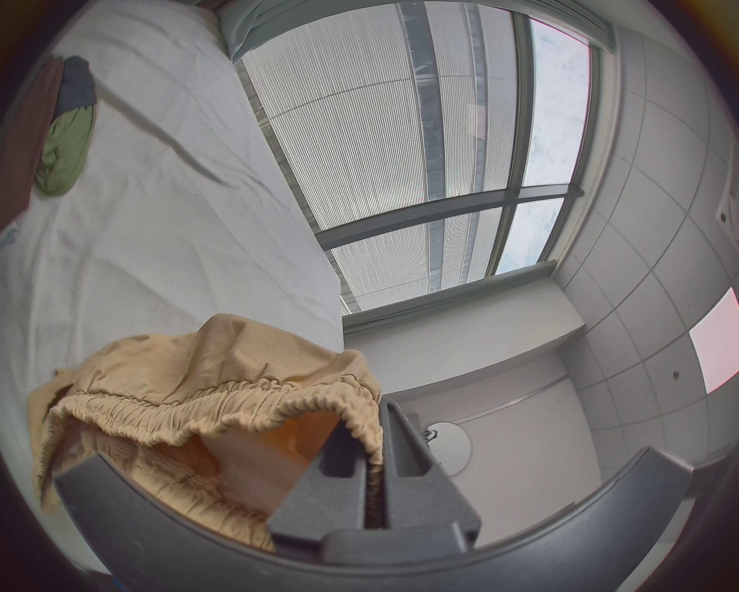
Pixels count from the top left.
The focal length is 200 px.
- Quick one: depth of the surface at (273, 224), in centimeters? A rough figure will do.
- Maybe 74 cm.
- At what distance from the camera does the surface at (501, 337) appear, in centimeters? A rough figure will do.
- It's about 183 cm away.
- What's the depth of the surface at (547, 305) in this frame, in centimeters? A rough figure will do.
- The surface at (547, 305) sits about 186 cm away.
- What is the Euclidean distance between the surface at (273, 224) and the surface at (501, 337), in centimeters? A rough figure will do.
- The distance is about 220 cm.
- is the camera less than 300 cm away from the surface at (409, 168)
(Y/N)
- Y
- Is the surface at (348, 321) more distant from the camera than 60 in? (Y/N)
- Y
